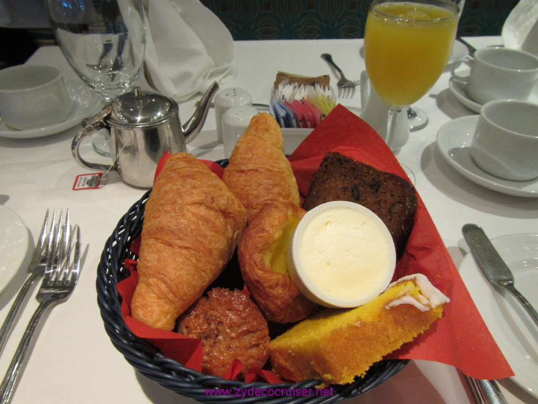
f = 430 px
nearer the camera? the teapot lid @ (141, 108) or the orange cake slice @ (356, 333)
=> orange cake slice
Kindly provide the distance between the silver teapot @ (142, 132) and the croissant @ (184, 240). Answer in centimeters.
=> 15.1
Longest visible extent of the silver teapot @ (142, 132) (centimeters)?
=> 15.5
